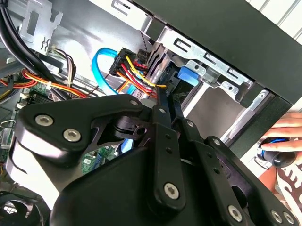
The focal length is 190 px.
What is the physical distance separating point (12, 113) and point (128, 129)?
0.30 m

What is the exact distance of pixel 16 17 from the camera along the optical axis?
0.829ft

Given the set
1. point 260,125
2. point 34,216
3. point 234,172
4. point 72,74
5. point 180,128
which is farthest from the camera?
point 34,216

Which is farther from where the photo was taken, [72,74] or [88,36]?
[88,36]

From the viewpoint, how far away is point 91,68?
1.003 ft

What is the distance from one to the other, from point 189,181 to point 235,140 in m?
0.10

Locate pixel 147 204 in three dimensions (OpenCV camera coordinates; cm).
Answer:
(-0.1, 3.1, 6.3)

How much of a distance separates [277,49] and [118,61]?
117mm

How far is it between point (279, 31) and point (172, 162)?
117mm

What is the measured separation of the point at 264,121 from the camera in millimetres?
156

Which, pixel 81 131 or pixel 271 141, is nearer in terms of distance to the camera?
pixel 81 131

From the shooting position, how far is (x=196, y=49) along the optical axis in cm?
13.0

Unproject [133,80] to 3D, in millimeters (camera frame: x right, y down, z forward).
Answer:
(-14, -27, 162)

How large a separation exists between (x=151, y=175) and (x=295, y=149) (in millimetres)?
361

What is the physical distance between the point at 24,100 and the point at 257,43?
314 mm

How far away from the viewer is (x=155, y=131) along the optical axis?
9.3cm

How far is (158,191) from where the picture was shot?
6.2cm

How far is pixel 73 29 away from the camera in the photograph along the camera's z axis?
274mm

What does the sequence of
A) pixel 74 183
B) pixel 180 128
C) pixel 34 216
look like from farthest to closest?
pixel 34 216 > pixel 180 128 > pixel 74 183

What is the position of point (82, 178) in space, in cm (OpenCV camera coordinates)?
(-2.3, 2.3, 6.4)

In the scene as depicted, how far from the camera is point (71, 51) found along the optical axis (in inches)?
11.39

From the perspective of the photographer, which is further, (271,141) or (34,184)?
(271,141)

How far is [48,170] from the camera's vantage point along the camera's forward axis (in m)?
0.07
